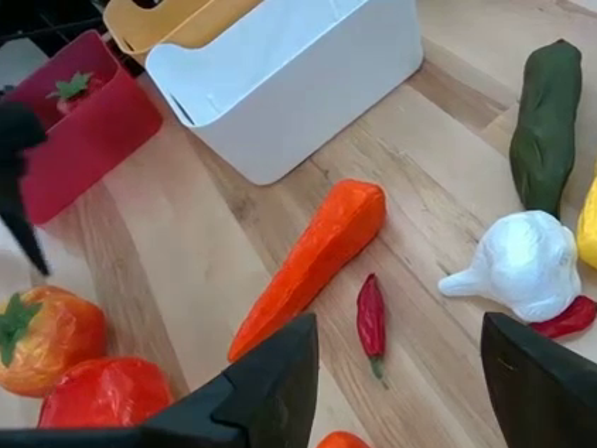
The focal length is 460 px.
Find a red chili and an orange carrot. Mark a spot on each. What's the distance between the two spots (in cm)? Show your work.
Red chili: at (371, 305), depth ~ 27.7 cm
Orange carrot: at (343, 228), depth ~ 29.1 cm
Gap across the image ~ 5.1 cm
Depth gap = 29.1 - 27.7 = 1.4 cm
Distance = sqrt(gap across the image**2 + depth gap**2) = sqrt(5.1**2 + 1.4**2) = 5.3 cm
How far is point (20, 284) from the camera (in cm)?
42.8
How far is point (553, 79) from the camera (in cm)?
28.5
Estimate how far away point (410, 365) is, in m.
0.262
